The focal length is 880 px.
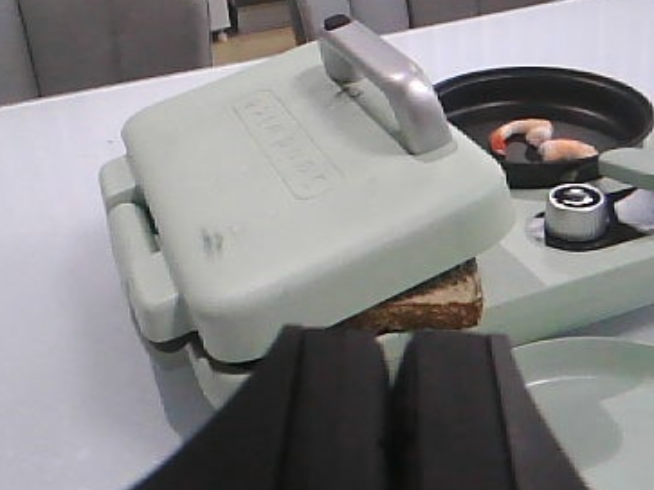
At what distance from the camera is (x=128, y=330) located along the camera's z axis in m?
0.551

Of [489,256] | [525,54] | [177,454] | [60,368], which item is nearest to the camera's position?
[177,454]

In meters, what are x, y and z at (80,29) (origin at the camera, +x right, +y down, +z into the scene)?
(-0.357, -0.314, 1.308)

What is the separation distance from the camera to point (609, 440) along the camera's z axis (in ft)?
1.385

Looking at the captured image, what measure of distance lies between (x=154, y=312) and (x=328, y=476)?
349 mm

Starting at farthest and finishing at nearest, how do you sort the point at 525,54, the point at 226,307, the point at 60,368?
the point at 525,54 → the point at 60,368 → the point at 226,307

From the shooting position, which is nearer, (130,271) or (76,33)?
(130,271)

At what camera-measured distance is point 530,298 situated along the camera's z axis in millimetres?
442

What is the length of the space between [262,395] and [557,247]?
395mm

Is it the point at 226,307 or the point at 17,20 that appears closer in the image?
the point at 226,307

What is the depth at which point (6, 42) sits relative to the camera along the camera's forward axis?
1303mm

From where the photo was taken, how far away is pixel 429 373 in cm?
10.3

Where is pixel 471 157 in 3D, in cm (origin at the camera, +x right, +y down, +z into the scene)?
(7.1, -4.3, 42.8)

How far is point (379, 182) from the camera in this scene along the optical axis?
1.420ft

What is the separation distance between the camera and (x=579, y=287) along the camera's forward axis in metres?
0.451

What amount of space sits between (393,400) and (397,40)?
2.988ft

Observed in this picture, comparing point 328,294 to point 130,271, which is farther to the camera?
point 130,271

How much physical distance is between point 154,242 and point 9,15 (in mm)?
948

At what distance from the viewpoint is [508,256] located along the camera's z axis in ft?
1.543

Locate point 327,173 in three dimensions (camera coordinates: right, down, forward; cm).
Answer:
(0.0, -3.7, 45.3)

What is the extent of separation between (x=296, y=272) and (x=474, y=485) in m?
0.319

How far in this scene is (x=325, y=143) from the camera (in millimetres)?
478
